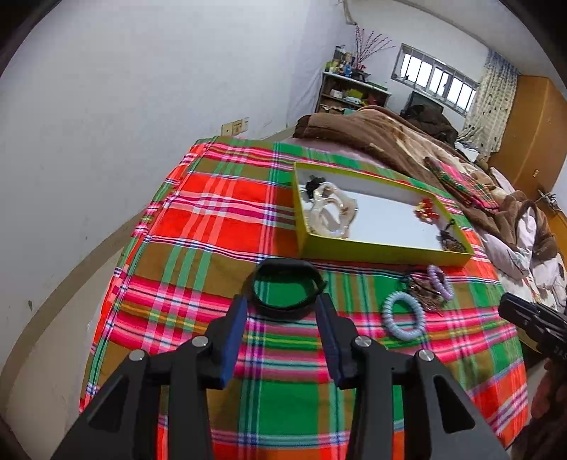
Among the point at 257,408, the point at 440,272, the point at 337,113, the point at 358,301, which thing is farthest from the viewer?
the point at 337,113

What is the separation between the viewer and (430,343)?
0.548 ft

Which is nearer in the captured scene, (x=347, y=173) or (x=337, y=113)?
(x=347, y=173)

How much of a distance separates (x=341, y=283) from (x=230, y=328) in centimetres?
14.5

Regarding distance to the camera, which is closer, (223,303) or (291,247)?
(223,303)

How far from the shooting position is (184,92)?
686 mm

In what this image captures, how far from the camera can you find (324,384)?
0.139 meters

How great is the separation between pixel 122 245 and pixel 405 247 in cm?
100.7

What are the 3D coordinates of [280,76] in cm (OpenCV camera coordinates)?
(0.3, -117.5, 119.9)

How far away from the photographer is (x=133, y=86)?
0.462m

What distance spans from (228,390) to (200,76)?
1.065 meters

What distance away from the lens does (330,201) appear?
0.236 m

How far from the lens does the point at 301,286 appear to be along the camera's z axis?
7.77 inches

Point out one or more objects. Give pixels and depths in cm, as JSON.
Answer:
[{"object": "plaid cloth", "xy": [213, 226], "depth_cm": 22.7}, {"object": "yellow-green box", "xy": [383, 249], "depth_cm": 20.9}]

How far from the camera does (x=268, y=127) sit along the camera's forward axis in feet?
4.703

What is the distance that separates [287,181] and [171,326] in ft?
0.824

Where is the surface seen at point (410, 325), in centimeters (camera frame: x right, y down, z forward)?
(13.3, 8.3, 18.2)

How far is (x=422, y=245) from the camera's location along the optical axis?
0.268 m
